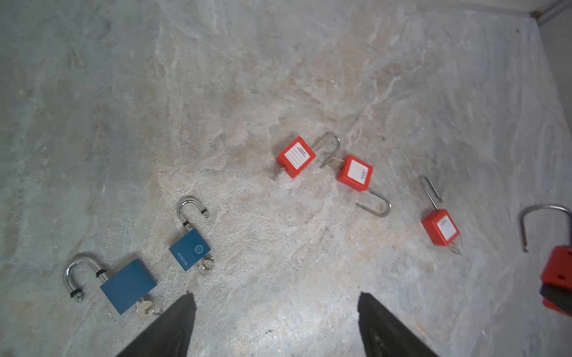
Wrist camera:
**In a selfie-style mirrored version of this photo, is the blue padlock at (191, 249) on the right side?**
yes

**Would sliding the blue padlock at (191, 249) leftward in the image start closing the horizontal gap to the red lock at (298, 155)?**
no

